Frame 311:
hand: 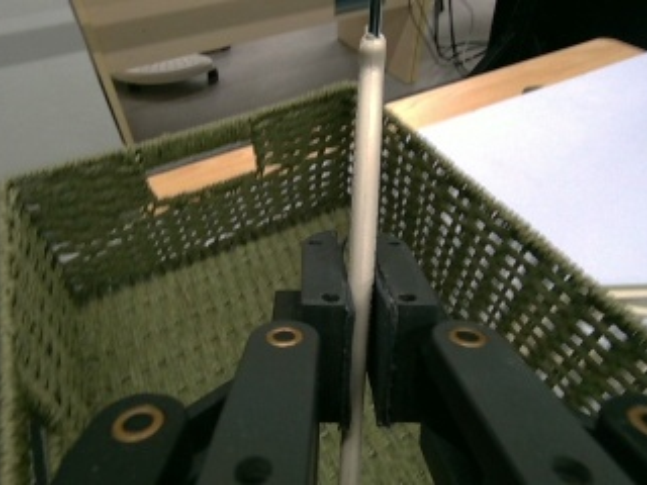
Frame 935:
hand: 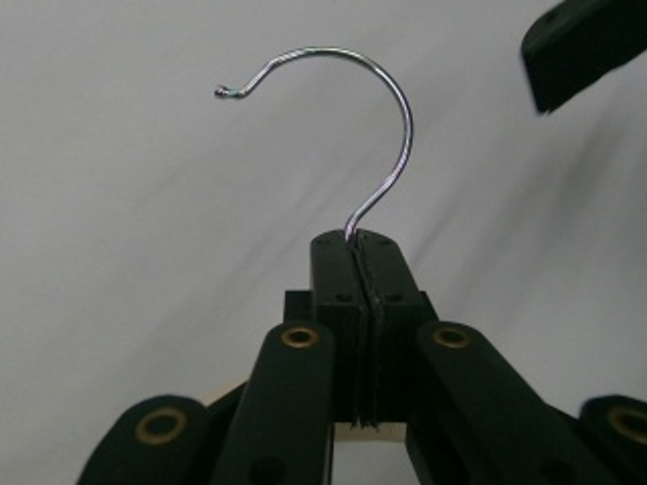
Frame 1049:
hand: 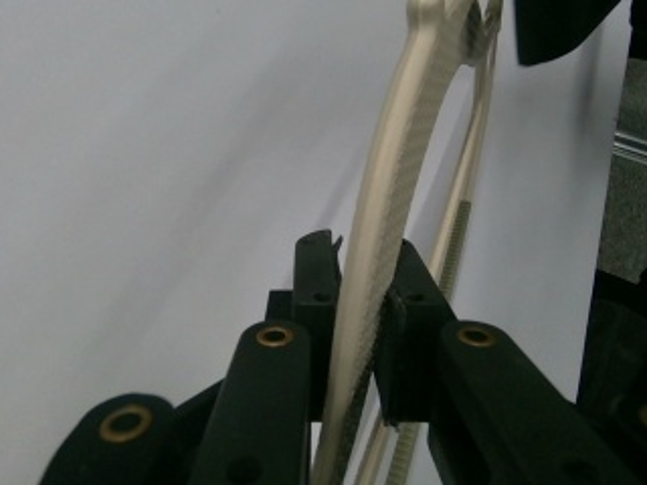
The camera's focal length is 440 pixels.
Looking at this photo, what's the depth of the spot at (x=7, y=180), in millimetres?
Approximately 226mm
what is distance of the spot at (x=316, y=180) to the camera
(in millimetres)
Approximately 238mm
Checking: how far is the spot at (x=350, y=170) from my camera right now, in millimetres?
Approximately 243mm
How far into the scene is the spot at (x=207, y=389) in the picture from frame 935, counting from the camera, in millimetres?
Approximately 143mm
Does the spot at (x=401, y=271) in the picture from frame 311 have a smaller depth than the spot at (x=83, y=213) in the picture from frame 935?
Yes
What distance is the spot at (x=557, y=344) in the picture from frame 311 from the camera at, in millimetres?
Approximately 241mm
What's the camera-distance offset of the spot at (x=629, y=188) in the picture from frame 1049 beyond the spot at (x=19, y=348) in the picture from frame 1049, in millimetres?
Approximately 927mm
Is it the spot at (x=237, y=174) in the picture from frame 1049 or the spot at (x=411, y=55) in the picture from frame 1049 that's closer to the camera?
The spot at (x=411, y=55) in the picture from frame 1049
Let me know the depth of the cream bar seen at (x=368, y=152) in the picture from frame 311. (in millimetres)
Approximately 86mm
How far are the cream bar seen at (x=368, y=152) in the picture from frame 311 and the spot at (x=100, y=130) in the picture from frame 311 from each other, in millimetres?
Approximately 1437mm
